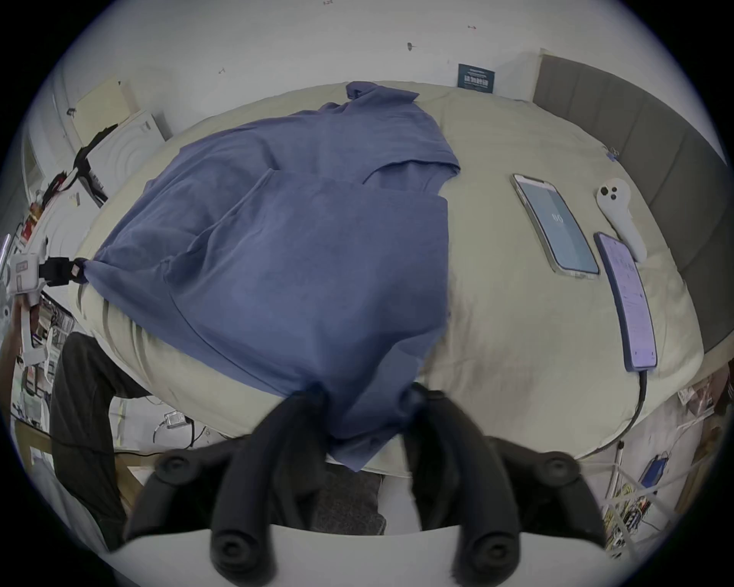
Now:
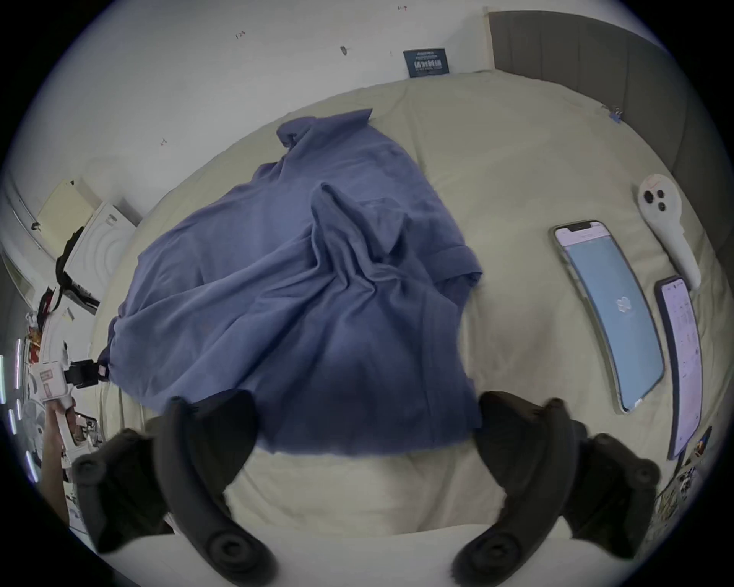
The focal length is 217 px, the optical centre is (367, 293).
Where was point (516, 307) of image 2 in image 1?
[479, 189]
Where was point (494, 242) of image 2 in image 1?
[473, 166]
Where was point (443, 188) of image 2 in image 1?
[450, 140]
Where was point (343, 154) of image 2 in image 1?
[392, 111]
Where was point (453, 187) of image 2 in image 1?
[457, 141]
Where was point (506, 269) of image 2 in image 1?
[477, 176]
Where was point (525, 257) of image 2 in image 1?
[490, 176]
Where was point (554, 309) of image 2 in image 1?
[504, 199]
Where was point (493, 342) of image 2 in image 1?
[462, 196]
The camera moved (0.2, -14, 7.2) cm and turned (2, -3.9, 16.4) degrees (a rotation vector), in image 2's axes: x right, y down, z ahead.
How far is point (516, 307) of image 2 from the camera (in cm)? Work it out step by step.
Same point in image 1: (479, 189)
Lens distortion: too large to triangulate
Estimated depth ~ 11.4 cm
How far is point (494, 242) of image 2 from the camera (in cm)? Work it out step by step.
Same point in image 1: (473, 166)
Lens distortion: too large to triangulate
Estimated depth ~ 13.6 cm
